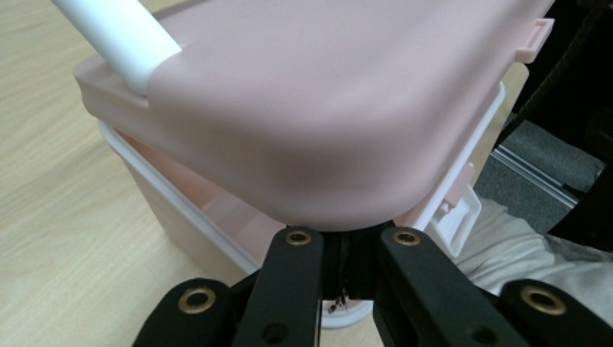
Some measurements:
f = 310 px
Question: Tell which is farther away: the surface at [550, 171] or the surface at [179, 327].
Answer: surface at [550, 171]

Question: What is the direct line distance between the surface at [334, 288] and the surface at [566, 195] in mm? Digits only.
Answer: 1538

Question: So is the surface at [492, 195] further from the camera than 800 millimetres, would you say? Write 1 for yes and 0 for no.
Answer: 1

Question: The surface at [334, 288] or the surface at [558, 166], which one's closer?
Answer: surface at [334, 288]

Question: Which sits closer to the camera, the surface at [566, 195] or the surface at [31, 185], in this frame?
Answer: surface at [31, 185]

